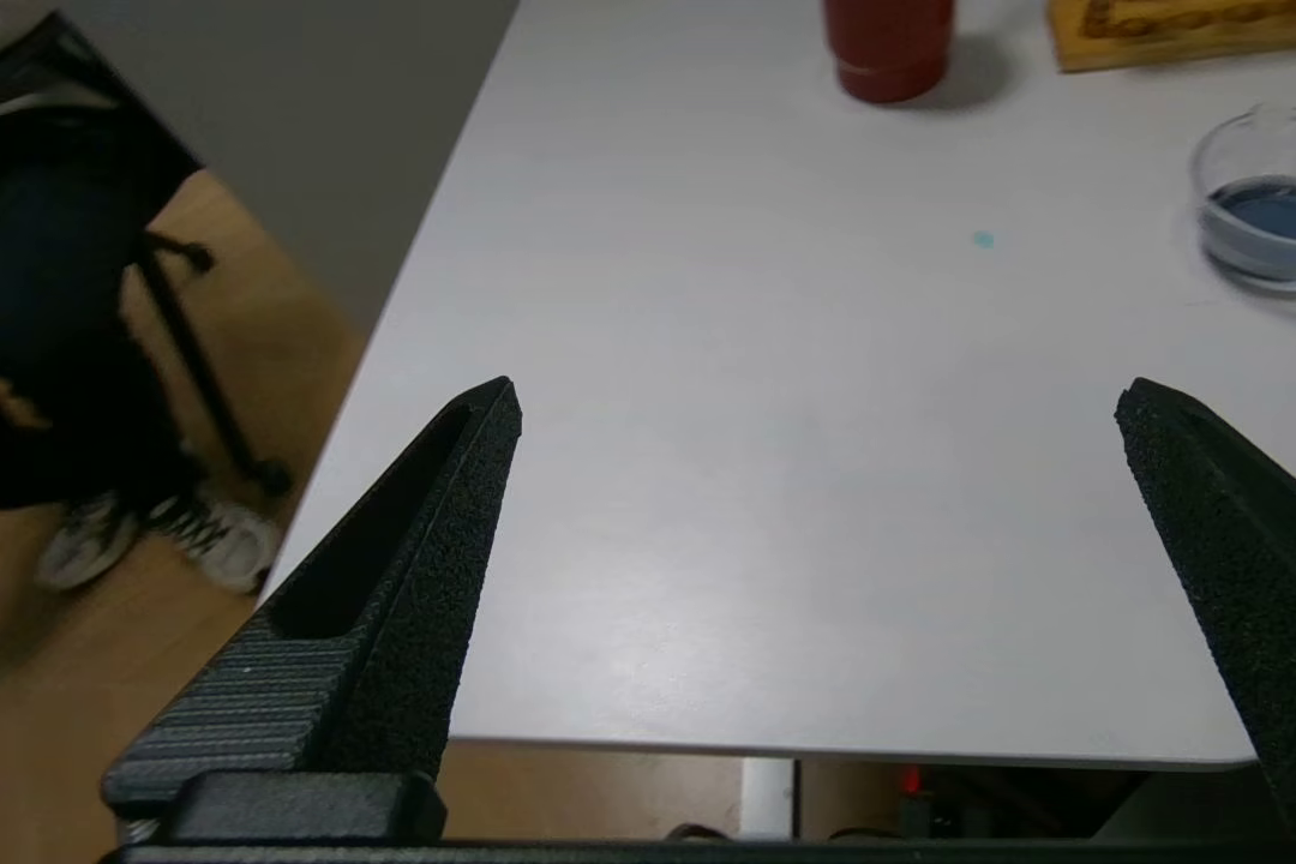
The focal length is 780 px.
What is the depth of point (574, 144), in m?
0.490
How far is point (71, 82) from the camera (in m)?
1.213
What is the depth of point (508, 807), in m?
1.009
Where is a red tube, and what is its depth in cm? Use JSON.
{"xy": [883, 37], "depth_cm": 43.0}
